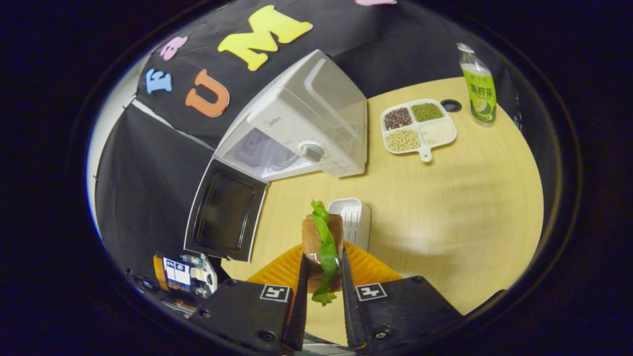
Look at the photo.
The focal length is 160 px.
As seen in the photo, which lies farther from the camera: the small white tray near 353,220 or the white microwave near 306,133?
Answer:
The small white tray is further.
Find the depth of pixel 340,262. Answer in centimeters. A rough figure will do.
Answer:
Looks like 11 cm.
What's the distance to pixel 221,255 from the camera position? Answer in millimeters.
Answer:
Estimated at 416 mm.
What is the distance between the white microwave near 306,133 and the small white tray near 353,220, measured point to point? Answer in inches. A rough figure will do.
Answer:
I get 7 in.
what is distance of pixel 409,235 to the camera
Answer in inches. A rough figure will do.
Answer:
8 in or so.
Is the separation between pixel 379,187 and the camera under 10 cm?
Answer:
no
